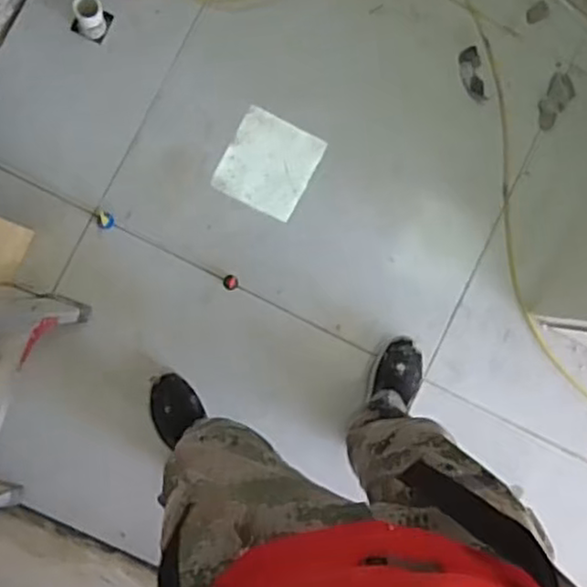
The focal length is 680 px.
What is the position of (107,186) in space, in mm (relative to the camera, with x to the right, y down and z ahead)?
(-403, -231, 1456)

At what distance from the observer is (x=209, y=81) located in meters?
1.45

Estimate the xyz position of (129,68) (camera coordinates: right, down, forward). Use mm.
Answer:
(-354, -486, 1441)

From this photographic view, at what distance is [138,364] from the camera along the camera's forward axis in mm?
1415

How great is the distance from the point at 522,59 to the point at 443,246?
47.0cm

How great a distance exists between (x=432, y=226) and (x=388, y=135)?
226 mm

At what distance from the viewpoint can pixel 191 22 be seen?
1440 millimetres

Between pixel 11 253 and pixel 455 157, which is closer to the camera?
pixel 11 253

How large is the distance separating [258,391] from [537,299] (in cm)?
69.7

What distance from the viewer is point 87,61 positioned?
1.43 metres

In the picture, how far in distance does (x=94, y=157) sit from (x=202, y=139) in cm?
24.1

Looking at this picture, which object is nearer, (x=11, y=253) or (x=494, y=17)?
(x=11, y=253)

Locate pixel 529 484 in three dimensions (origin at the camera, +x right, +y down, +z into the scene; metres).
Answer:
(0.522, 0.422, 1.565)

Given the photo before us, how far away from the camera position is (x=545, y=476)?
61.49 inches

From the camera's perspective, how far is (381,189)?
151.6 cm

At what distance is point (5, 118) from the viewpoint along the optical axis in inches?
55.49

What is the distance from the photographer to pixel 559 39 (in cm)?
156.8

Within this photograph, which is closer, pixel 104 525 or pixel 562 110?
pixel 104 525

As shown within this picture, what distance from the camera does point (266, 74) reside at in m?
1.47

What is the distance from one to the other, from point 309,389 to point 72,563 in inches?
22.21

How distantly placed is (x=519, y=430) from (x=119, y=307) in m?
0.92
